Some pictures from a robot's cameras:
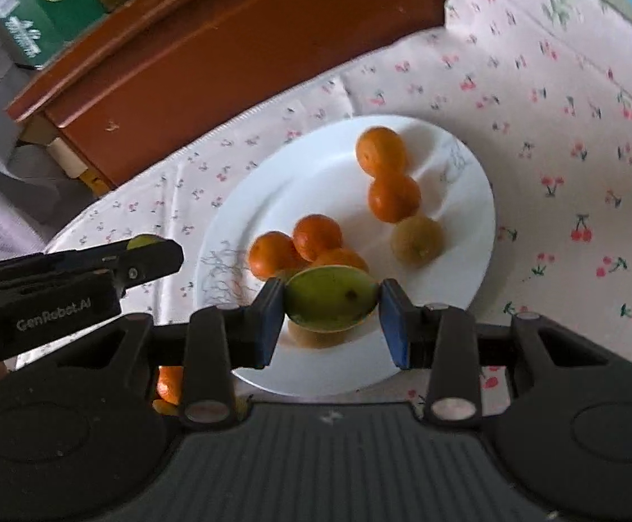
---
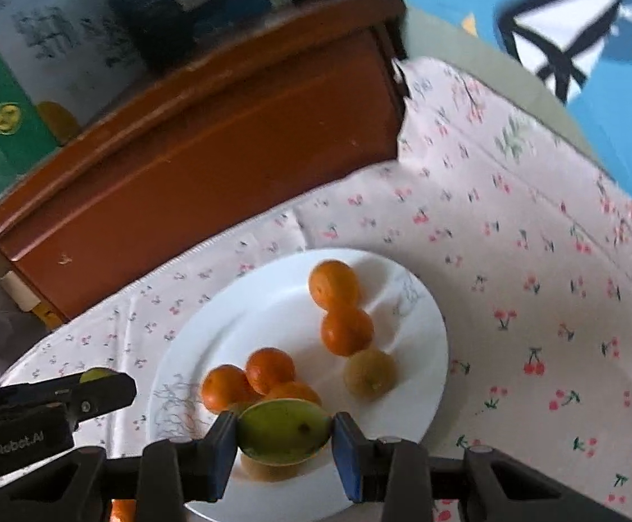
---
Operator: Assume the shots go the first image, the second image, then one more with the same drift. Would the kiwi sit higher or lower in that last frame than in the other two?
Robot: lower
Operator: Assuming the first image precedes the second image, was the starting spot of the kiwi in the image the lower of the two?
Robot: no
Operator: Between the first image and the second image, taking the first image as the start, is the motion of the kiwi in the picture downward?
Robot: yes
